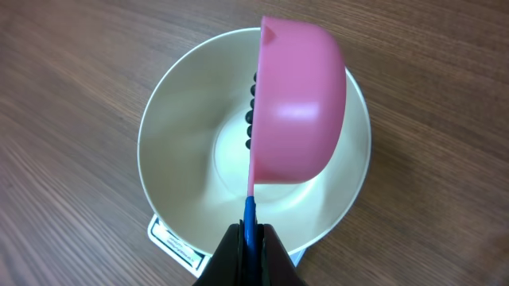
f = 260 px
Could the gripper sweep through the whole left half of the photo and hit the part of the round plain white bowl at (175, 134)?
1) no
2) yes
2
If this photo were printed and then turned round through a full circle, which side would the round plain white bowl at (175, 134) be on, right or left?
1) left
2) right
1
